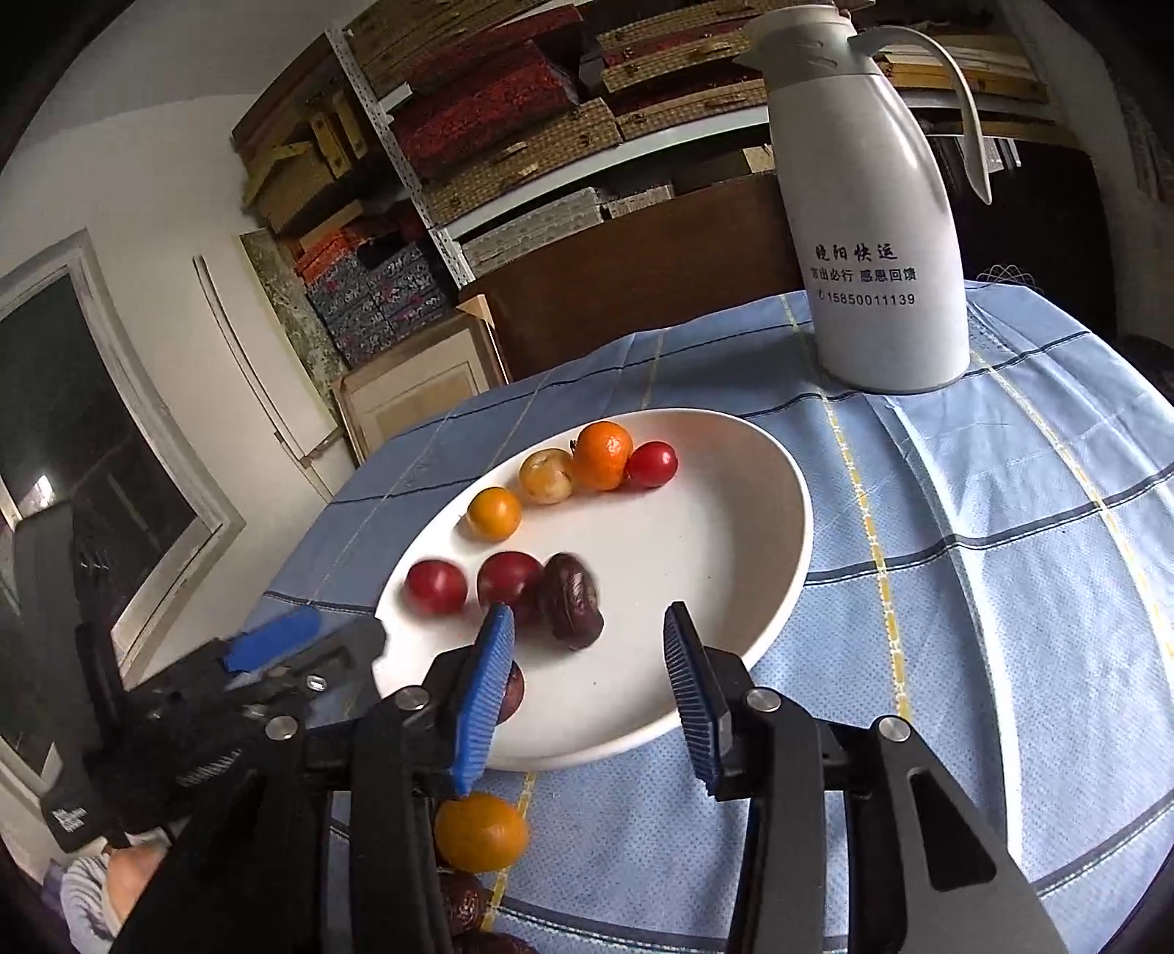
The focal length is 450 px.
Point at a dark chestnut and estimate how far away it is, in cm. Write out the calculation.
Pixel: (569, 597)
Opposite edges: (559, 553), (579, 648)
Apparent size = √((579 - 559)² + (648 - 553)²) = 97 px
Actual size ≈ 4.5 cm
Depth = focal length × actual size / apparent size = 450 × 4.5 / 97 = 20.9 cm
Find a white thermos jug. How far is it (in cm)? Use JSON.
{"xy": [866, 203], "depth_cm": 20.1}
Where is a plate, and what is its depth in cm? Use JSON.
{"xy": [723, 538], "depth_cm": 23.3}
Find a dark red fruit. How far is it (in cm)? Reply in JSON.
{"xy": [507, 577], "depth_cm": 22.2}
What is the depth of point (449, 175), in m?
0.90
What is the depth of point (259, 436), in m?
1.12
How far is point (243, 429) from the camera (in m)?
1.07
